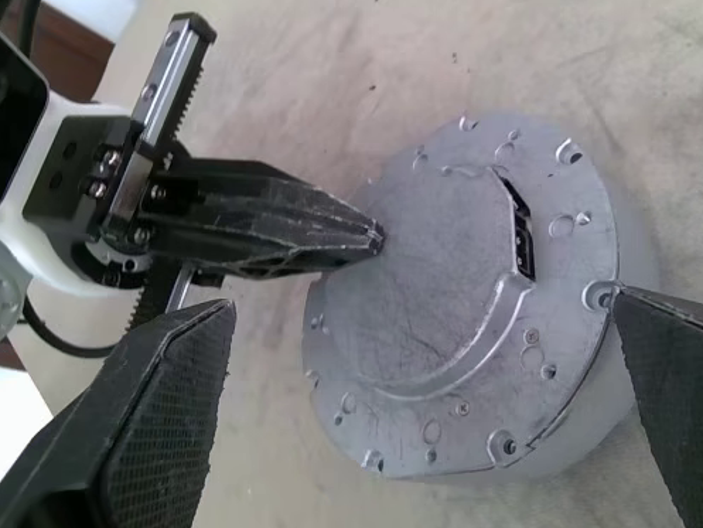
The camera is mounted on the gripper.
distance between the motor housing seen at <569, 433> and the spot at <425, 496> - 63 millimetres
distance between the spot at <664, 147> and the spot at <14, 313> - 273 millimetres
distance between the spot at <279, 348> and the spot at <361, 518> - 80 millimetres
